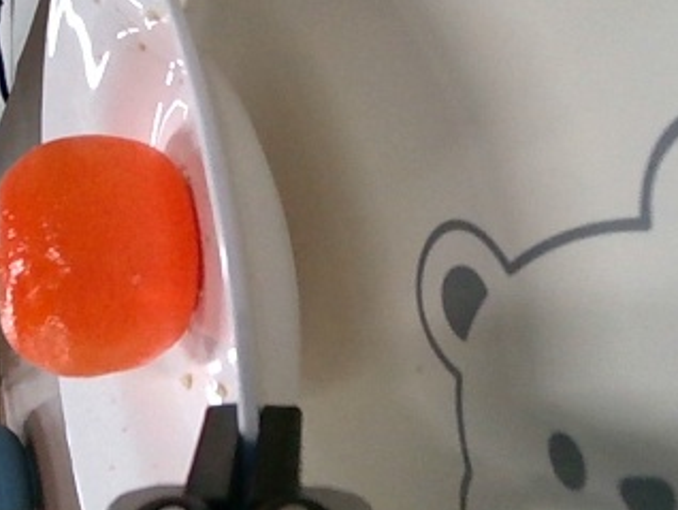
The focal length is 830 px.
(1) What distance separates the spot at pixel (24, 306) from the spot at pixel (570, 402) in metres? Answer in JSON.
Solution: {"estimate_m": 0.150}
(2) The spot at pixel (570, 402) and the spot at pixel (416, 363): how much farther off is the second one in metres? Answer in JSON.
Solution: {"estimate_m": 0.039}
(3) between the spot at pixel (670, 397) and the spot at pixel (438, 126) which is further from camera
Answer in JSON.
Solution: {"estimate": "spot at pixel (438, 126)"}
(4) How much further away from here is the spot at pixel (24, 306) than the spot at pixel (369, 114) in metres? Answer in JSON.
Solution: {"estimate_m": 0.033}
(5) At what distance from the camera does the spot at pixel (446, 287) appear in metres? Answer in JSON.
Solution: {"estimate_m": 0.184}
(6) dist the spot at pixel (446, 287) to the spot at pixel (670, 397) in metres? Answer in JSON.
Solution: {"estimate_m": 0.057}
